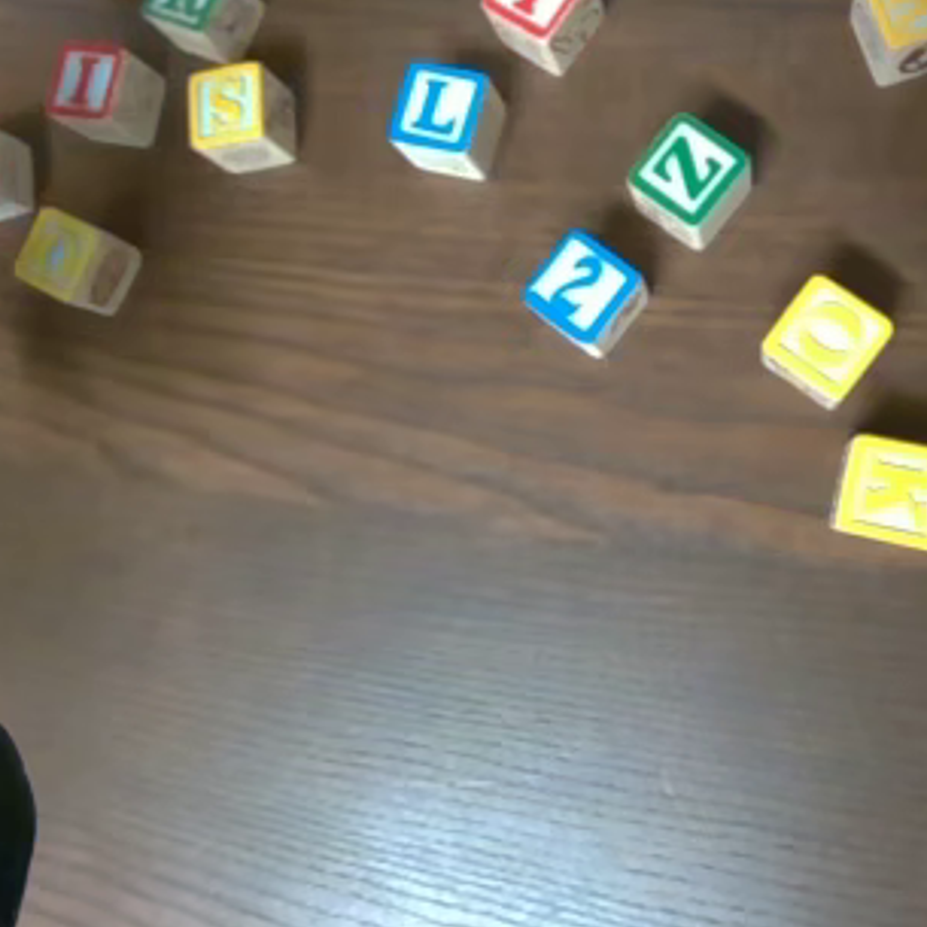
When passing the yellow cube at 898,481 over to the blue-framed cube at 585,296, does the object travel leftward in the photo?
yes

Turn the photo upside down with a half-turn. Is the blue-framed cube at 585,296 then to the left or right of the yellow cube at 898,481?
right

